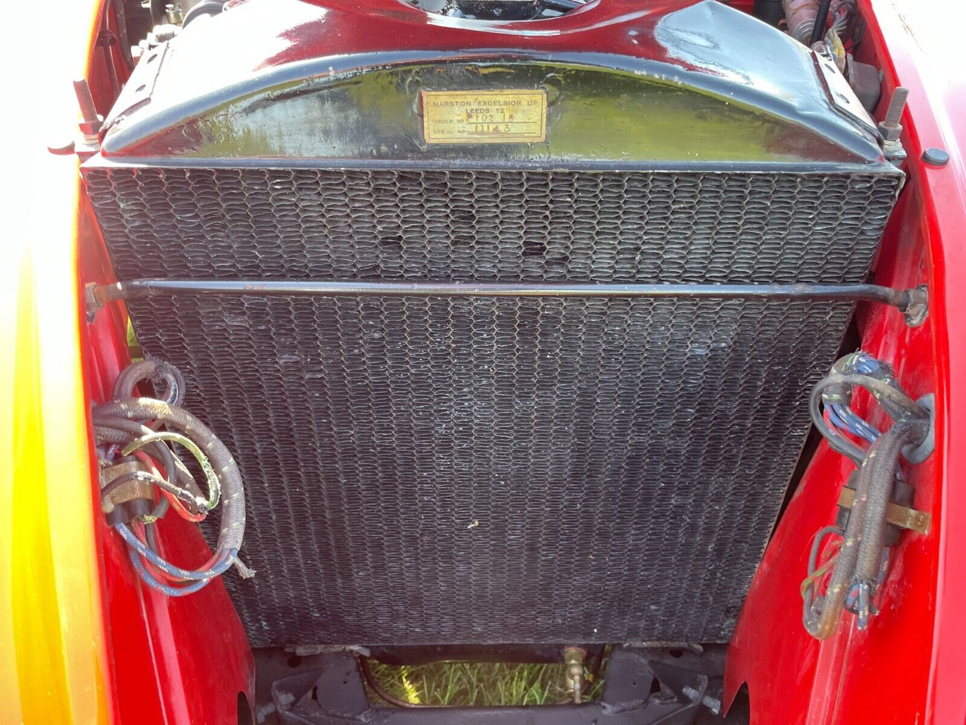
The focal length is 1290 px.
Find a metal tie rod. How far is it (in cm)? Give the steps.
Location: (685, 291)
Opposite edges: (88, 285), (922, 297)
Apparent span = sqrt((922 - 88)^2 + (297 - 285)^2) = 834 px
Actual span ≈ 56.4 cm
Depth = focal length * actual span / apparent span = 1290 * 56.4 / 834 = 87.2 cm
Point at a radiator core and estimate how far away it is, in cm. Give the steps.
Location: (497, 386)
Opposite edges: (143, 345), (804, 403)
Apparent span = sqrt((804 - 143)^2 + (403 - 345)^2) = 664 px
Actual span ≈ 48.7 cm
Depth = focal length * actual span / apparent span = 1290 * 48.7 / 664 = 94.6 cm
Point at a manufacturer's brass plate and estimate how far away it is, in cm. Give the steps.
Location: (484, 116)
Opposite edges: (423, 117), (546, 116)
Apparent span = sqrt((546 - 423)^2 + (117 - 116)^2) = 123 px
Actual span ≈ 7.7 cm
Depth = focal length * actual span / apparent span = 1290 * 7.7 / 123 = 80.8 cm
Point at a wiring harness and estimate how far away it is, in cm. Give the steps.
Location: (873, 490)
Opposite edges: (831, 635), (875, 359)
Apparent span = sqrt((875 - 831)^2 + (635 - 359)^2) = 279 px
Actual span ≈ 17.6 cm
Depth = focal length * actual span / apparent span = 1290 * 17.6 / 279 = 81.4 cm
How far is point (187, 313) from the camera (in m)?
0.892
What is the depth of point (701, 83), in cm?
80.4
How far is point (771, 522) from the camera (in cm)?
104.1
